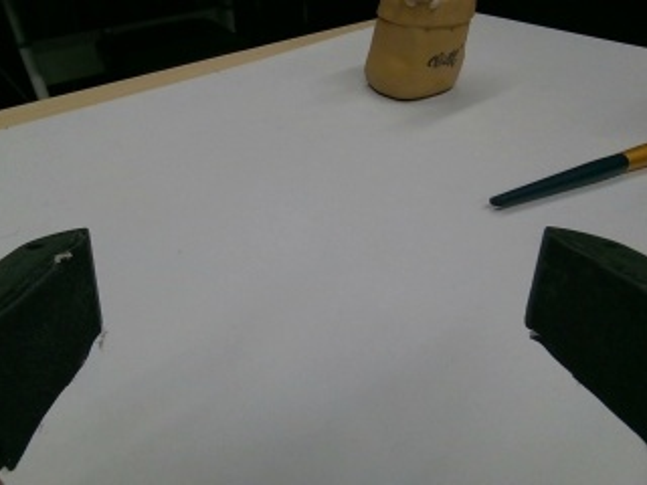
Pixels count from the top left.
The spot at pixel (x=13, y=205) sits 0.255m from the camera.
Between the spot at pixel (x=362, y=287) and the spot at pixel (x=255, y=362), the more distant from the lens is the spot at pixel (x=362, y=287).
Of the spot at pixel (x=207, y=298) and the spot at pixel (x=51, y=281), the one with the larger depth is the spot at pixel (x=207, y=298).
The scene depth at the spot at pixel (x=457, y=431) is 0.162m.
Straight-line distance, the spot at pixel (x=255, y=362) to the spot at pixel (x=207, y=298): 0.044m.
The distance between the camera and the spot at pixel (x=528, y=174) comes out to 0.300m.
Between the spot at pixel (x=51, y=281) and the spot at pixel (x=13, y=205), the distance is 0.238m.
